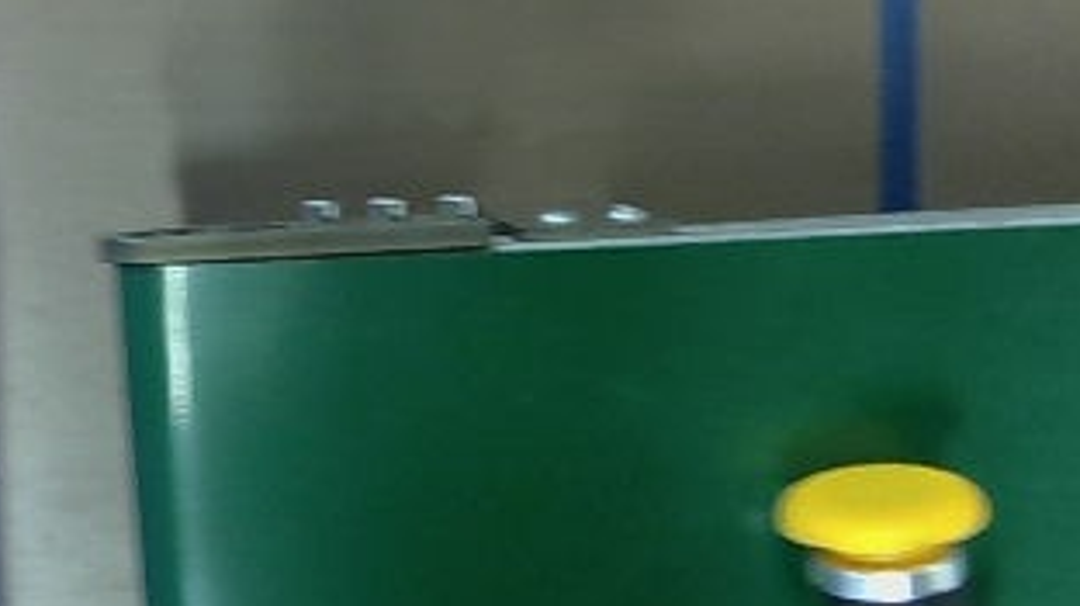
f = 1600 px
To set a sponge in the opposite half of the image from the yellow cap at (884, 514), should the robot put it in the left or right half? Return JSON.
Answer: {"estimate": "left"}
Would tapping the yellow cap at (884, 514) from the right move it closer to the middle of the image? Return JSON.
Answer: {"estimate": "yes"}
